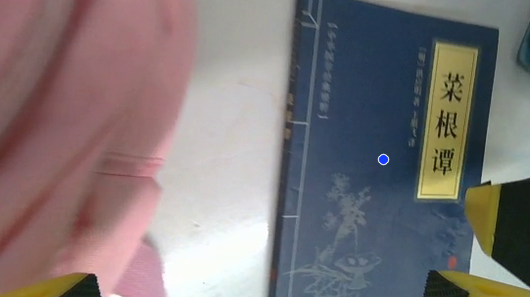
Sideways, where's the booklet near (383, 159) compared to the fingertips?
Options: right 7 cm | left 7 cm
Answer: right 7 cm
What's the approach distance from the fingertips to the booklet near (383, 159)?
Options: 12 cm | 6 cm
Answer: 12 cm
